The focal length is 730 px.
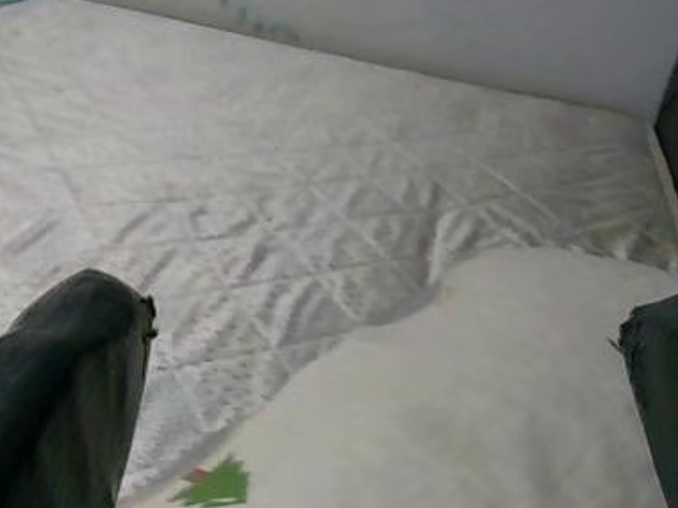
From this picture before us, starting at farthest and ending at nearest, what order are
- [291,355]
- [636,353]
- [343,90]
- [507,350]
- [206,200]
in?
[343,90] → [206,200] → [291,355] → [507,350] → [636,353]

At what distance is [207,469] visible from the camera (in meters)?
0.392

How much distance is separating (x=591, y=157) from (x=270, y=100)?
0.514 metres

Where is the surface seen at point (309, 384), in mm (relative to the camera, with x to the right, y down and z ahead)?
(-18, 80, 445)

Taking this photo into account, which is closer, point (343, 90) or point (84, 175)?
point (84, 175)

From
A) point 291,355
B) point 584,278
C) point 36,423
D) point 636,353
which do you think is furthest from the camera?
point 291,355

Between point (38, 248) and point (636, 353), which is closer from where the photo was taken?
point (636, 353)

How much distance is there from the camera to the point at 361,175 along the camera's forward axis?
38.98 inches

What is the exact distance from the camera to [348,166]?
3.318ft

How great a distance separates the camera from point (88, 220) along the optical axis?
0.809 metres

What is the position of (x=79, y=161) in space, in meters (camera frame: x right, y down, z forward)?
(-0.327, -0.117, 0.919)

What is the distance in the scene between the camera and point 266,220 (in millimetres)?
862

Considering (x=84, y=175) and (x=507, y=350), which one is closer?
(x=507, y=350)

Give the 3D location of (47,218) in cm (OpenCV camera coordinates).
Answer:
(-32.0, -3.9, 79.8)

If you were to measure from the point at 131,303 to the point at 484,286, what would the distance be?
1.548 ft

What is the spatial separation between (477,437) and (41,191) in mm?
652

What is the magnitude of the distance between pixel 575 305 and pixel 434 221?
0.412 metres

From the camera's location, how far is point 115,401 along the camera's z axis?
84 mm

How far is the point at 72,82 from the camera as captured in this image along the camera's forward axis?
1135 mm

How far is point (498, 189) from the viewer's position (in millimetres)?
1006

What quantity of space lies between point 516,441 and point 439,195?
625 mm

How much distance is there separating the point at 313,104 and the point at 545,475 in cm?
91.0

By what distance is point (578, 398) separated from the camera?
411 mm
